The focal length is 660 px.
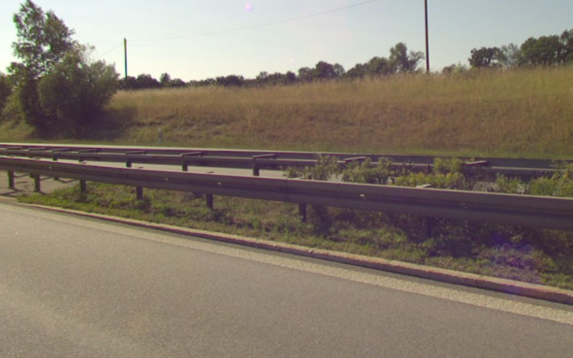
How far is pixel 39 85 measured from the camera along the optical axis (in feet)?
172

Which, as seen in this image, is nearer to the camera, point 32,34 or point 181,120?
point 181,120

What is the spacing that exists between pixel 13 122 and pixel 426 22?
4750 cm

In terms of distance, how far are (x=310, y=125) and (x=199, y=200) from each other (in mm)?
25443

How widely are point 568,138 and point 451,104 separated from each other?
299 inches

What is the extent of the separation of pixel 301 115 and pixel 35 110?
31165mm

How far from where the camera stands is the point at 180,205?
10973mm

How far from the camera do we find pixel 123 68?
2644 inches

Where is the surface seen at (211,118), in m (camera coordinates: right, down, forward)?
(-4.86, -3.90, 43.04)

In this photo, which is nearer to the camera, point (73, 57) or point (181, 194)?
point (181, 194)

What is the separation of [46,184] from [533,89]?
76.2 feet

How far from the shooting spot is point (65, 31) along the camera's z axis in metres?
61.4

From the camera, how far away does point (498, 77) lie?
1290 inches

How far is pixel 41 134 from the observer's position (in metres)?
59.1

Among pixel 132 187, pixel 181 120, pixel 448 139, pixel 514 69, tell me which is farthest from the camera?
pixel 181 120

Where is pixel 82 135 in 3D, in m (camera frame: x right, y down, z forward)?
(-15.27, -3.25, 50.54)

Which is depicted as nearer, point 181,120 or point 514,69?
point 514,69

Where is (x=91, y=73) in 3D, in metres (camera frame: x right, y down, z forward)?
(-15.28, -8.10, 52.33)

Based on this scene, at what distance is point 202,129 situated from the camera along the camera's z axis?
42326 mm

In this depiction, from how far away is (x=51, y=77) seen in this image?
6045cm

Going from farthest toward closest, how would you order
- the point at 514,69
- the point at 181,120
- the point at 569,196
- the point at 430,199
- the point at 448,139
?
the point at 181,120 → the point at 514,69 → the point at 448,139 → the point at 430,199 → the point at 569,196

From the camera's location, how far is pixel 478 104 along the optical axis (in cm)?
3022

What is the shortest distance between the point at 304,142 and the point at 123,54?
38452 mm
